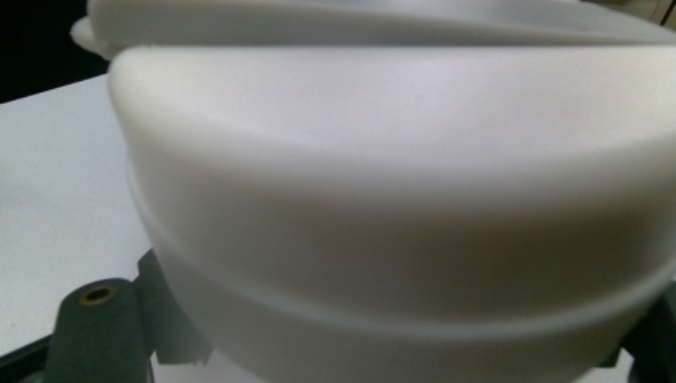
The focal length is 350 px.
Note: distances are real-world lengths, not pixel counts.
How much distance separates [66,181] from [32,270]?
0.078 m

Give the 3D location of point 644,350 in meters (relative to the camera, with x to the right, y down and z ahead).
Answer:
(0.045, 0.024, 0.051)

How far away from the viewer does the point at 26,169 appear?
0.236 m

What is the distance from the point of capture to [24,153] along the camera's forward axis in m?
0.251

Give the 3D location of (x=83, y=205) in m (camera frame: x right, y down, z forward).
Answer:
(-0.153, 0.008, 0.207)

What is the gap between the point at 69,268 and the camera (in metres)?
0.170

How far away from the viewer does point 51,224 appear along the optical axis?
194mm

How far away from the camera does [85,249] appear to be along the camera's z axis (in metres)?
0.179

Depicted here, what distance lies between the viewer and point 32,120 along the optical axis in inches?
11.56

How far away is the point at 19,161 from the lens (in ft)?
0.801

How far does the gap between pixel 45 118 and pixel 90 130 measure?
0.177ft

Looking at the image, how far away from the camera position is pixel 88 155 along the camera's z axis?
0.249m

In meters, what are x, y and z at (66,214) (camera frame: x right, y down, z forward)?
(-0.158, 0.014, 0.200)

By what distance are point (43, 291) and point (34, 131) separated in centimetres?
18.7

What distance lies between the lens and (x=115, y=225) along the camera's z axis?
0.193m

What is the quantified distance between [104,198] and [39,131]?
0.428 ft

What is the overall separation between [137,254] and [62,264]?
0.036m
